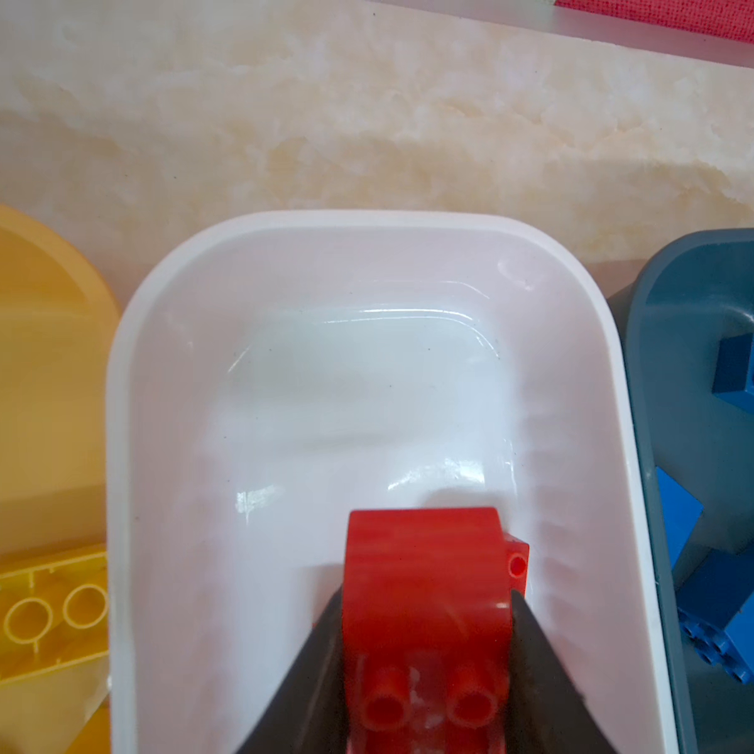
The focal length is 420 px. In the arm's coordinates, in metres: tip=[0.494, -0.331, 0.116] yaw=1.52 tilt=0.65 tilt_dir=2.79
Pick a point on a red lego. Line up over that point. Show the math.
Red lego: at (422, 573)
Where the gripper would land: (422, 612)
Error right in the image ≈ -0.004 m
Error up in the image ≈ 0.013 m
Image right, in the arm's axes = (cos(yaw), sin(yaw)) = (cos(1.52), sin(1.52)) = (0.051, 0.999)
Image up, in the arm's axes = (-sin(yaw), cos(yaw)) = (-0.999, 0.051)
Move = error right × image right + error up × image up = -0.004 × (0.051, 0.999) + 0.013 × (-0.999, 0.051) = (-0.013, -0.003) m
Target = tip + move = (0.494, -0.331) + (-0.013, -0.003) = (0.481, -0.334) m
Length of the move = √((-0.013)² + (-0.003)²) = 0.013 m
Already lined up (within 0.02 m)? 0.013 < 0.02, so yes
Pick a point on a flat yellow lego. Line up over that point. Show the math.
Flat yellow lego: at (4, 621)
Where the gripper would land: (422, 612)
Error right in the image ≈ -0.123 m
Error up in the image ≈ -0.019 m
Image right, in the arm's axes = (cos(yaw), sin(yaw)) = (cos(1.52), sin(1.52)) = (0.051, 0.999)
Image up, in the arm's axes = (-sin(yaw), cos(yaw)) = (-0.999, 0.051)
Move = error right × image right + error up × image up = -0.123 × (0.051, 0.999) + (-0.019) × (-0.999, 0.051) = (0.013, -0.124) m
Target = tip + move = (0.494, -0.331) + (0.013, -0.124) = (0.507, -0.455) m
Length of the move = √(0.013² + (-0.124)²) = 0.125 m
Already lined up (within 0.02 m)? 0.125 ≥ 0.02, so no
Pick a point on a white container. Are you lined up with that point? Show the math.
White container: at (353, 391)
Where the gripper would land: (422, 612)
Error right in the image ≈ -0.010 m
Error up in the image ≈ 0.056 m
Image right, in the arm's axes = (cos(yaw), sin(yaw)) = (cos(1.52), sin(1.52)) = (0.051, 0.999)
Image up, in the arm's axes = (-sin(yaw), cos(yaw)) = (-0.999, 0.051)
Move = error right × image right + error up × image up = -0.010 × (0.051, 0.999) + 0.056 × (-0.999, 0.051) = (-0.056, -0.007) m
Target = tip + move = (0.494, -0.331) + (-0.056, -0.007) = (0.438, -0.338) m
Length of the move = √((-0.056)² + (-0.007)²) = 0.056 m
Lined up (within 0.02 m)? 0.056 ≥ 0.02, so no
